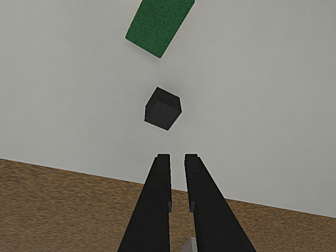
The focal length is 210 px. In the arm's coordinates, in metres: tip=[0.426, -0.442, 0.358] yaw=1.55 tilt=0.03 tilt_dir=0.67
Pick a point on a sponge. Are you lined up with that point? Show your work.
Sponge: at (157, 23)
Spot straight below the gripper: (163, 31)
Gap right in the picture ≈ -0.010 m
Gap up in the picture ≈ 0.011 m
Picture right, in the arm's axes = (cos(yaw), sin(yaw)) = (cos(1.55), sin(1.55)) = (0.021, 1.000)
Picture up, in the arm's axes = (-sin(yaw), cos(yaw)) = (-1.000, 0.021)
Move = gap right × picture right + gap up × picture up = -0.010 × (0.021, 1.000) + 0.011 × (-1.000, 0.021) = (-0.011, -0.010) m
New position = tip + move = (0.426, -0.442) + (-0.011, -0.010) = (0.415, -0.452) m
Distance to move = √((-0.011)² + (-0.010)²) = 0.015 m
Lined up (within 0.02 m)? 0.015 < 0.02, so yes
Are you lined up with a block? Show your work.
Block: at (163, 109)
Spot straight below the gripper: (163, 31)
Gap right in the picture ≈ -0.001 m
Gap up in the picture ≈ -0.136 m
Picture right, in the arm's axes = (cos(yaw), sin(yaw)) = (cos(1.55), sin(1.55)) = (0.021, 1.000)
Picture up, in the arm's axes = (-sin(yaw), cos(yaw)) = (-1.000, 0.021)
Move = gap right × picture right + gap up × picture up = -0.001 × (0.021, 1.000) + (-0.136) × (-1.000, 0.021) = (0.136, -0.004) m
New position = tip + move = (0.426, -0.442) + (0.136, -0.004) = (0.562, -0.446) m
Distance to move = √(0.136² + (-0.004)²) = 0.136 m
Lined up (within 0.02 m)? 0.136 ≥ 0.02, so no
